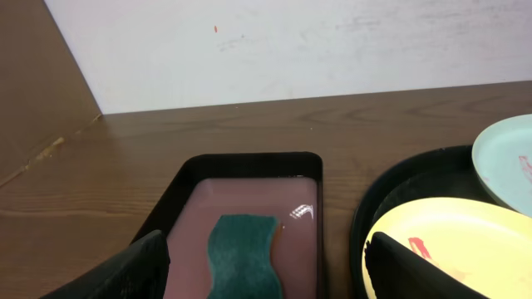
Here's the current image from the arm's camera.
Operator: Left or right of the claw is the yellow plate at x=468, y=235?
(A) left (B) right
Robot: B
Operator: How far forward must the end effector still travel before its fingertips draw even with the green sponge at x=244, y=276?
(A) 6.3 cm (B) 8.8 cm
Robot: B
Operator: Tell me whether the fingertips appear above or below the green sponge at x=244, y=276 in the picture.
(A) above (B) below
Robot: A
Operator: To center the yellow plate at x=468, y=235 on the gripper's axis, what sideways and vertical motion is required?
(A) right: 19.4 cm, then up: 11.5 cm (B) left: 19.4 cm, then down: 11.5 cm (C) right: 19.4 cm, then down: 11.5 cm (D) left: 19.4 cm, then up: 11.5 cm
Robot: C
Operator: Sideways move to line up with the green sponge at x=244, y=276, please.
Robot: left: 1.9 cm
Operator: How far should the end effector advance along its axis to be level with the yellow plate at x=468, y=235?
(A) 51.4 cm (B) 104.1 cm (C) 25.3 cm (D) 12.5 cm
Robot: D
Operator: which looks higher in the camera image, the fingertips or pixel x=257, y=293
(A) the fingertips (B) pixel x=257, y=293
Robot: A
